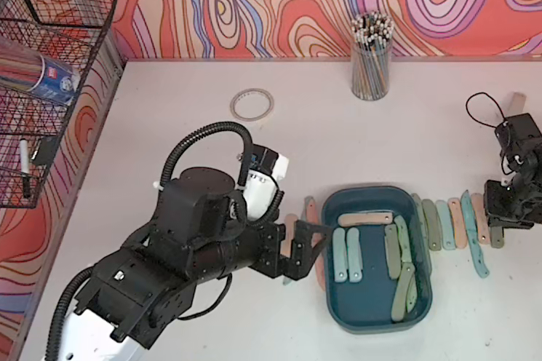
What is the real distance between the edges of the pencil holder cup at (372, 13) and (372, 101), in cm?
19.7
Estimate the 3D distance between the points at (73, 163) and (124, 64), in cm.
26.5
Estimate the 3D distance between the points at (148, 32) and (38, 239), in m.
0.485
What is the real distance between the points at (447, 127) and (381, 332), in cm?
44.1
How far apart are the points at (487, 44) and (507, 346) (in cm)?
67.2
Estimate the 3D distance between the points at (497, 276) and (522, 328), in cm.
8.7
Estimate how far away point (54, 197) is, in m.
1.016
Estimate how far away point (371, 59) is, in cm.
106.4
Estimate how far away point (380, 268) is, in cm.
90.8
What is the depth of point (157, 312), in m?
0.482
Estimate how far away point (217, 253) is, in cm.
57.1
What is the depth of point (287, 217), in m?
0.977
